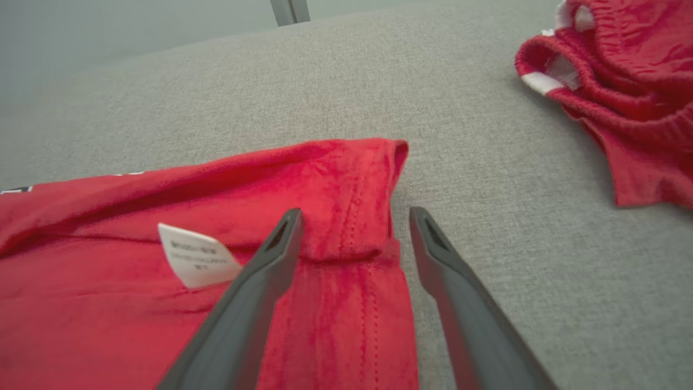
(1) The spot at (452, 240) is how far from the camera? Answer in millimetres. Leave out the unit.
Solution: 122
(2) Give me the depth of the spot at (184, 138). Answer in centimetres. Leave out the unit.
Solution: 19.0
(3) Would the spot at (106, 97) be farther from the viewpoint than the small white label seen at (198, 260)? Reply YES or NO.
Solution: YES
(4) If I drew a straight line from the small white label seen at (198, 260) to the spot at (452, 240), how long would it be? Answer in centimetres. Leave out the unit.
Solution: 10.5
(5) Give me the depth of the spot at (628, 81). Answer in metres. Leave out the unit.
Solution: 0.123
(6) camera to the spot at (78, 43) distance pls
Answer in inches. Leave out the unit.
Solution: 23.8
